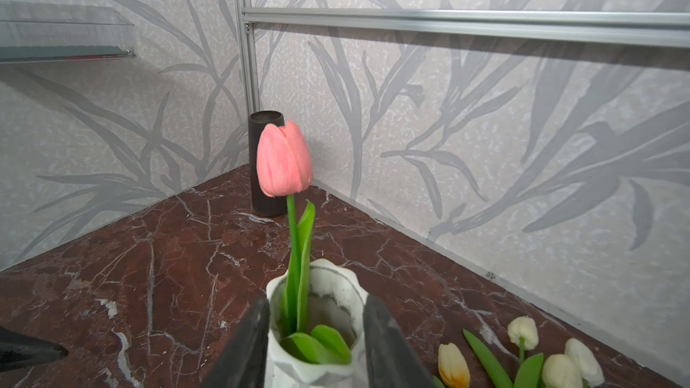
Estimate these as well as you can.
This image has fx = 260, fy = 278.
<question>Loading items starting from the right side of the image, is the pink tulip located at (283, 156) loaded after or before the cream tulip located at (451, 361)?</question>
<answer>after</answer>
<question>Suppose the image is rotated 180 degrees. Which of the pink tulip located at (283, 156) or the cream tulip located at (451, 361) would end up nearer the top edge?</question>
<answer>the cream tulip</answer>
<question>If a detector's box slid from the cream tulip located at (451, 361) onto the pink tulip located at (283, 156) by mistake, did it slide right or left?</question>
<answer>left</answer>
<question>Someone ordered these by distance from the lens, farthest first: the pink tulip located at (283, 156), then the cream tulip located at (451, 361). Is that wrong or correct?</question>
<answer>wrong</answer>
